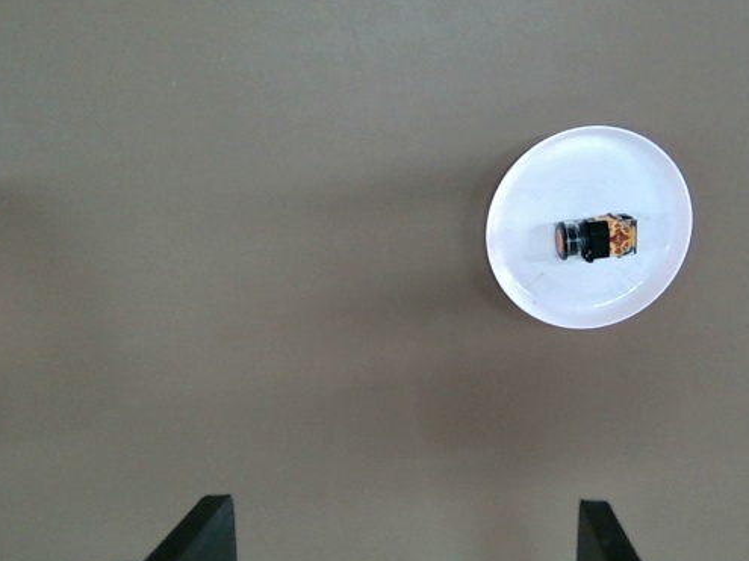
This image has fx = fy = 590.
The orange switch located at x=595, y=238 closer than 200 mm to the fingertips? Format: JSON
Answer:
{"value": false}
